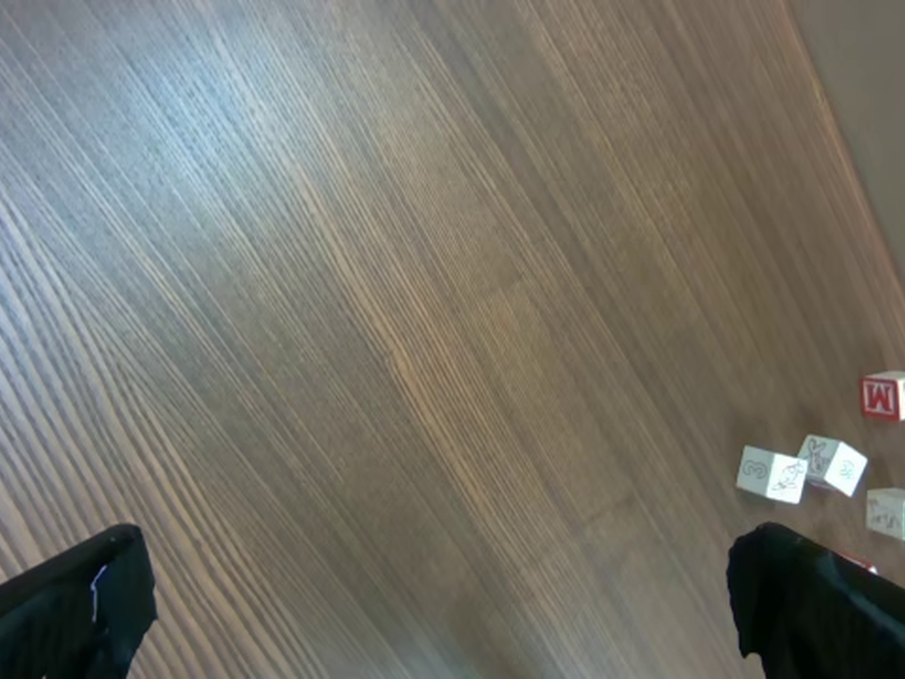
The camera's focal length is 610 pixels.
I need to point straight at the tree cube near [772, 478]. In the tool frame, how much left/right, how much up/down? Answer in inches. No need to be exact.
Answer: 8 in to the right and 7 in down.
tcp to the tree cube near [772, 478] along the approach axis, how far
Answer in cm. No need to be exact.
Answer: Approximately 26 cm.
